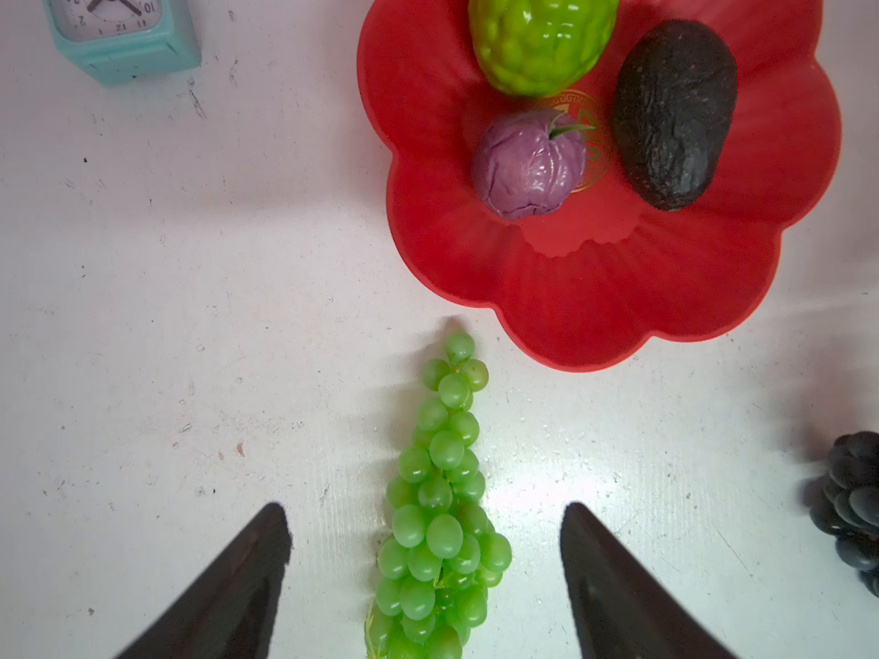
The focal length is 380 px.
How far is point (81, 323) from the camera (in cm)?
23.1
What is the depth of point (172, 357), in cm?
23.5
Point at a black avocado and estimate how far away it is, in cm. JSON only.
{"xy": [677, 76], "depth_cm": 19.5}
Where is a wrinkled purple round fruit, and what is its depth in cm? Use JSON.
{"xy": [529, 157], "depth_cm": 18.9}
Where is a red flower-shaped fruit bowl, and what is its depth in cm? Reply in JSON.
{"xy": [605, 274], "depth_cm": 23.8}
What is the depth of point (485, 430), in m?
0.251
